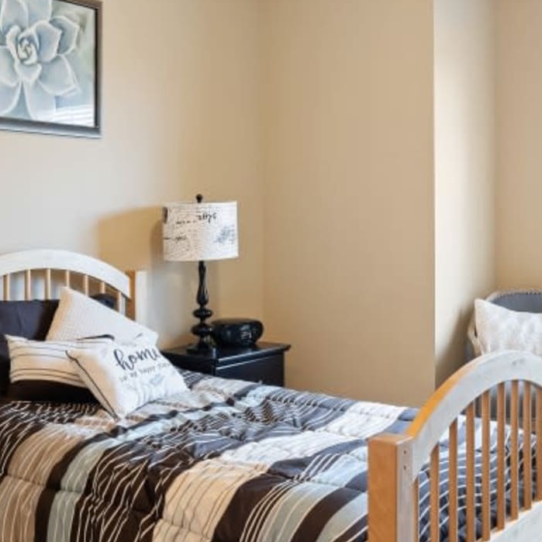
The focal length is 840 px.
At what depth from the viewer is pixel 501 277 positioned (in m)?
4.55

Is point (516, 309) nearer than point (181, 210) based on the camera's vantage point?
No

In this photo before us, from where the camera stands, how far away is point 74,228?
3.46m

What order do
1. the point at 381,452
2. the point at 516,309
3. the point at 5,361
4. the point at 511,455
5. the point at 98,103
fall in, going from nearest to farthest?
the point at 381,452 < the point at 511,455 < the point at 5,361 < the point at 98,103 < the point at 516,309

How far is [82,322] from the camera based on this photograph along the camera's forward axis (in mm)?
3070

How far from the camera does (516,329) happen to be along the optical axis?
13.3 feet

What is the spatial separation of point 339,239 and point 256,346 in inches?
28.9

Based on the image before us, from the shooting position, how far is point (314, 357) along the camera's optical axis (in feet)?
14.2

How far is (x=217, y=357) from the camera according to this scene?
142 inches

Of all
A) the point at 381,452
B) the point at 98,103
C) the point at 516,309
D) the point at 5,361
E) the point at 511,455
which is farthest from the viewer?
the point at 516,309

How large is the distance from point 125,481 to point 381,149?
2375mm

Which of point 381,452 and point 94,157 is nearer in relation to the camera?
point 381,452

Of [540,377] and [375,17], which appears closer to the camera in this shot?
[540,377]

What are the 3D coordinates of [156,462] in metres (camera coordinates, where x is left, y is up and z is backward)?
(0.30, -0.51, -2.21)

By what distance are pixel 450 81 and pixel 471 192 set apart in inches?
22.6

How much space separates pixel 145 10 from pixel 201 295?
1.31 m

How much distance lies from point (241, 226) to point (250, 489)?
2.47 metres

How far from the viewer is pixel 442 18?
395 cm

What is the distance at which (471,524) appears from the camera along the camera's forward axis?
2.00 meters

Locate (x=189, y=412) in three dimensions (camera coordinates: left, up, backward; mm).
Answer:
(265, -461, -2715)

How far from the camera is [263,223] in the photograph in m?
4.49

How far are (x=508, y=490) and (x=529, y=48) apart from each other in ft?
9.30

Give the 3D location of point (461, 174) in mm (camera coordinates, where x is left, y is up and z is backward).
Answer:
(-931, 470, -4167)
